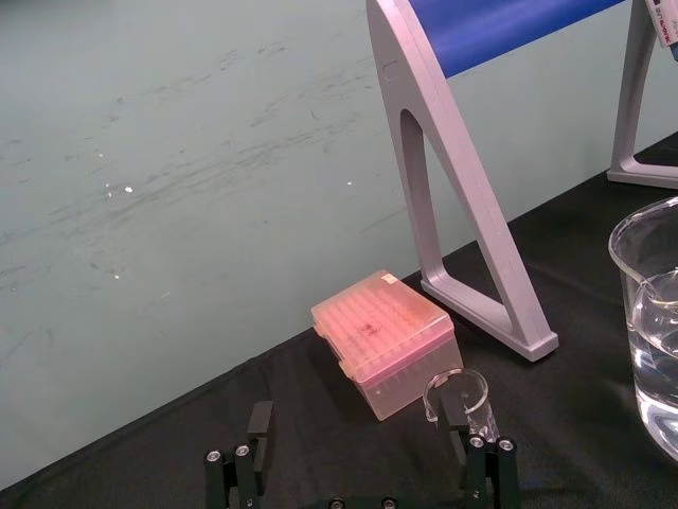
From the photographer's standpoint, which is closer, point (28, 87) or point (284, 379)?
point (284, 379)

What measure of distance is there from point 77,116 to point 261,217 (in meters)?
0.278

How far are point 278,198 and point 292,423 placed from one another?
16.25 inches

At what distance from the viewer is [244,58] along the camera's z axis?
0.589 meters

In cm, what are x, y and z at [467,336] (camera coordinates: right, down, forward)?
(9.8, 6.4, 32.8)

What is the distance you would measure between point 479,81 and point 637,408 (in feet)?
2.049

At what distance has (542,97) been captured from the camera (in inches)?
29.82

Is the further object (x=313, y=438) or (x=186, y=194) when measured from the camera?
(x=186, y=194)

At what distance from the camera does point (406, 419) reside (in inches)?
11.11

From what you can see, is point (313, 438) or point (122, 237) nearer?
point (313, 438)

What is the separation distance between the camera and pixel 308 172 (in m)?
0.667

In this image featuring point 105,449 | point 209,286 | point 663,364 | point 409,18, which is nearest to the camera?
point 663,364

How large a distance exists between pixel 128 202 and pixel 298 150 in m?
0.258

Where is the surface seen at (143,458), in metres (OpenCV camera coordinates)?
(-0.165, 0.169, 0.345)

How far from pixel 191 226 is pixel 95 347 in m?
0.244

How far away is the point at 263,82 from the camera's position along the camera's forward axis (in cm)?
60.6

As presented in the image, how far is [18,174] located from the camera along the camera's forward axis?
543mm

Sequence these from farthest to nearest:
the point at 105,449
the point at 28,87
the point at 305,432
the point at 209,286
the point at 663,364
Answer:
the point at 209,286 → the point at 28,87 → the point at 105,449 → the point at 305,432 → the point at 663,364

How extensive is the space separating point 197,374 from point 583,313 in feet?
1.993

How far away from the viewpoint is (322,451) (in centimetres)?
28.6

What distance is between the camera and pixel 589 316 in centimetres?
29.1

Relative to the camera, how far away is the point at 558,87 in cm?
76.0

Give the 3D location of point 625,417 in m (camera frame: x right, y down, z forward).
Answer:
(0.151, 0.087, 0.223)
